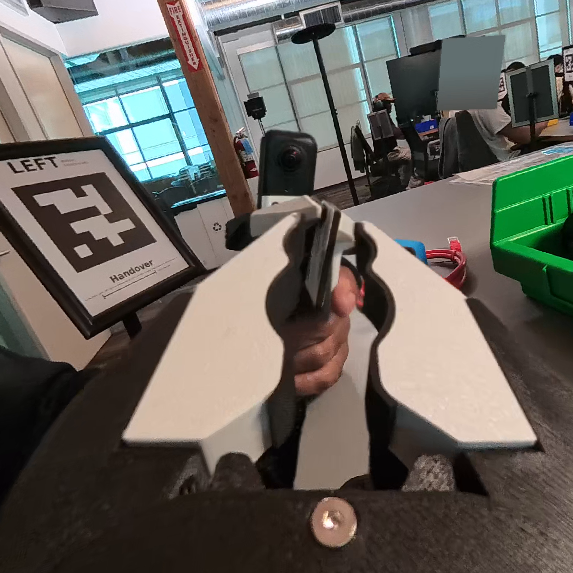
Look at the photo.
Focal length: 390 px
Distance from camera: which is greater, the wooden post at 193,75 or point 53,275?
the wooden post at 193,75
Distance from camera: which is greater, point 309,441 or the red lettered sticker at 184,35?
the red lettered sticker at 184,35
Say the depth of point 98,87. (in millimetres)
about 4973 mm
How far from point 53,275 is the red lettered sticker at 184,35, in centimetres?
about 283.2 cm
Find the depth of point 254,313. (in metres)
about 0.092 m
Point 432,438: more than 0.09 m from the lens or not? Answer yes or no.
no
